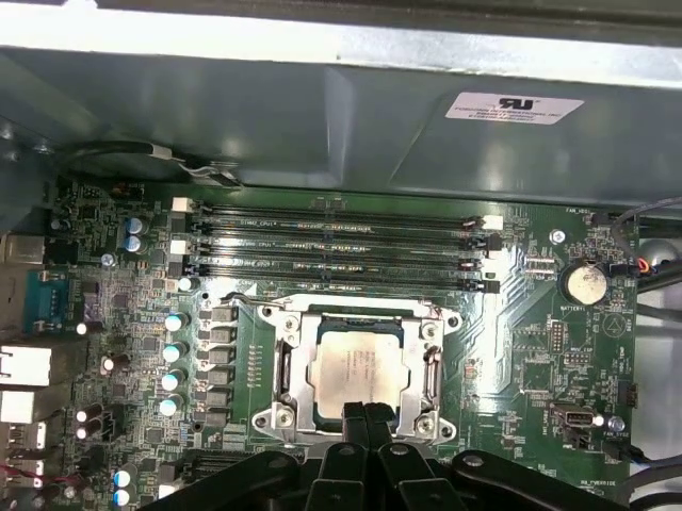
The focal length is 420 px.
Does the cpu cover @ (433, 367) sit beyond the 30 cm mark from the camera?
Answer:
no
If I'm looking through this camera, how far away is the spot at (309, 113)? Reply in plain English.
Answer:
Somewhere near 12.5 cm.
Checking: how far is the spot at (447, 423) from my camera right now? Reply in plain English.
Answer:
Roughly 21.3 cm from the viewpoint.
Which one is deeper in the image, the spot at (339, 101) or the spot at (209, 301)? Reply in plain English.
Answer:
Probably the spot at (209, 301).
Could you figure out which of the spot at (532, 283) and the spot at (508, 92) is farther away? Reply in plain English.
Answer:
I'd go with the spot at (532, 283).
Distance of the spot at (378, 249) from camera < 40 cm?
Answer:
yes
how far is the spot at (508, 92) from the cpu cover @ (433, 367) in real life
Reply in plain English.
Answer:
It comes to 14.3 cm.
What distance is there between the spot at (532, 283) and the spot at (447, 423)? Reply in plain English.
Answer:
roughly 8.3 cm
